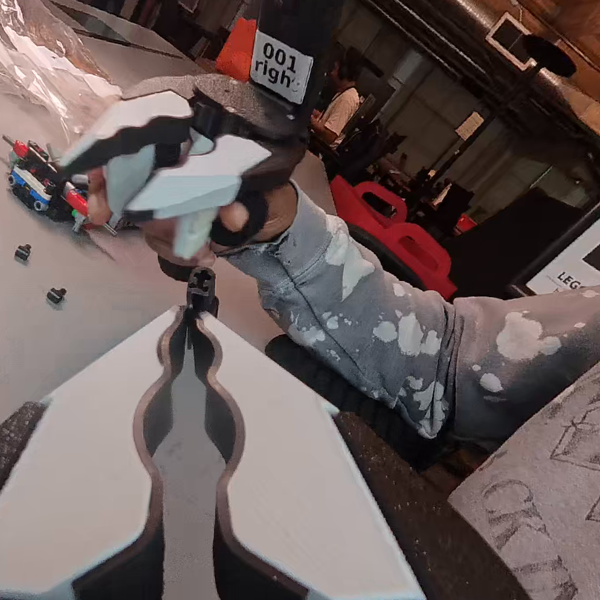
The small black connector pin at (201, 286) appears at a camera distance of 145 millimeters.
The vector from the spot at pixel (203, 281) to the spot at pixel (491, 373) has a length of 340 millimeters.
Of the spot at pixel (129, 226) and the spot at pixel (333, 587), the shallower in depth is the spot at pixel (333, 587).
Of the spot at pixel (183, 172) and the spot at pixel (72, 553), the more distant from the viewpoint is the spot at pixel (183, 172).
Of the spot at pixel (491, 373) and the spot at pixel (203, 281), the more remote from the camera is the spot at pixel (491, 373).
